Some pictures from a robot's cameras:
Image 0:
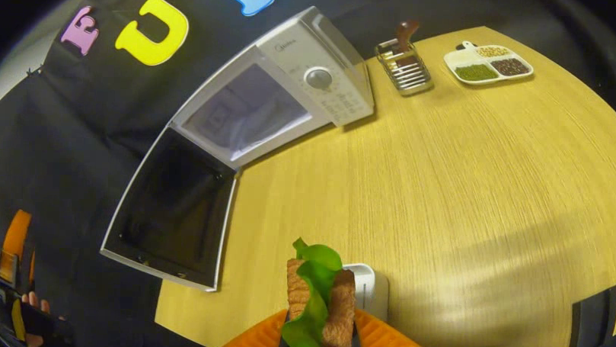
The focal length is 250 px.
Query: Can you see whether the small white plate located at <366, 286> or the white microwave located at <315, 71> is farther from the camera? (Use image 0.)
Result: white microwave
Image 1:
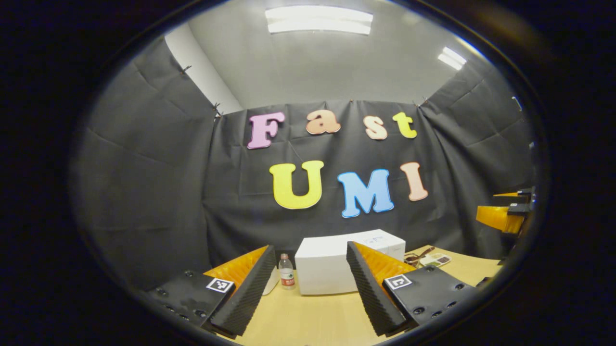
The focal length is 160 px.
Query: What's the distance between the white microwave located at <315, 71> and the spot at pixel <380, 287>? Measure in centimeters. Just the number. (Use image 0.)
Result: 34.1
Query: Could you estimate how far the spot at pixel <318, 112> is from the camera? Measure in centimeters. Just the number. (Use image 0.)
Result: 43.8
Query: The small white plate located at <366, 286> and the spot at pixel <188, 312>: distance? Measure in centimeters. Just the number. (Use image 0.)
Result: 43.2
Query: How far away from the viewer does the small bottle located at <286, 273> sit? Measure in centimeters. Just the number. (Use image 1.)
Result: 57.0
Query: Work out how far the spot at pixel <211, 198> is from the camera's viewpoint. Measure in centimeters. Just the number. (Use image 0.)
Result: 48.7
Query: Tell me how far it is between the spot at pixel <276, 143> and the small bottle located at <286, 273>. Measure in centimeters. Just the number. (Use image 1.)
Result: 95.4
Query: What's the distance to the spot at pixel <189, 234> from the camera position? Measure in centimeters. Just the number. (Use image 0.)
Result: 39.7
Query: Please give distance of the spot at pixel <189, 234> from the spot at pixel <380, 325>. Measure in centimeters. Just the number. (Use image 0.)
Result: 39.3
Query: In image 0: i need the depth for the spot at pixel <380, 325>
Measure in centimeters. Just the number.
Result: 10.0
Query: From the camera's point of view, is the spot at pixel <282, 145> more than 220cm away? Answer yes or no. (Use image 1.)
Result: No
